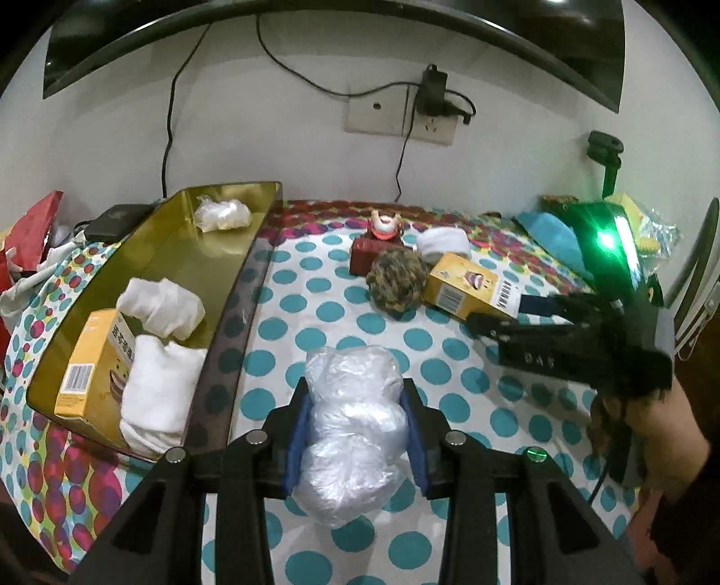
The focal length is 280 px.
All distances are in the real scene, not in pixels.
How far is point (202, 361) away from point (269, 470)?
9.3cm

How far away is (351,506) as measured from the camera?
7.5 cm

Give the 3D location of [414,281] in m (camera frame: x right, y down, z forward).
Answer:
(0.048, -0.024, 0.218)

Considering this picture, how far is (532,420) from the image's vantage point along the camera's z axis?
0.561 ft

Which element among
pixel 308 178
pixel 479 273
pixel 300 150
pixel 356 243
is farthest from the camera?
pixel 308 178

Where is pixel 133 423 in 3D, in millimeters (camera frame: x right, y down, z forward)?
(-110, 56, 96)

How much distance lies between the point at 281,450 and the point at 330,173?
1.354 ft

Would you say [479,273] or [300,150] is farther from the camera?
[300,150]

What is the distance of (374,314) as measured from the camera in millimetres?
242

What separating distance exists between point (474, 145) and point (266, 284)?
39.5cm

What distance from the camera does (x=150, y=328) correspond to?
0.159 m

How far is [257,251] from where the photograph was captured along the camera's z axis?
223mm

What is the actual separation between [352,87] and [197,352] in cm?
38.6

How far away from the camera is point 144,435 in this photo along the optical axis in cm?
9.5

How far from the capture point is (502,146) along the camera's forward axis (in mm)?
366

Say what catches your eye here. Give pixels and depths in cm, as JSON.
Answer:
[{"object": "plastic wad", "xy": [353, 432], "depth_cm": 9.2}]

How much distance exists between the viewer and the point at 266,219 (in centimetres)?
24.8

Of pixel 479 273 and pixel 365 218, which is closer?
pixel 479 273
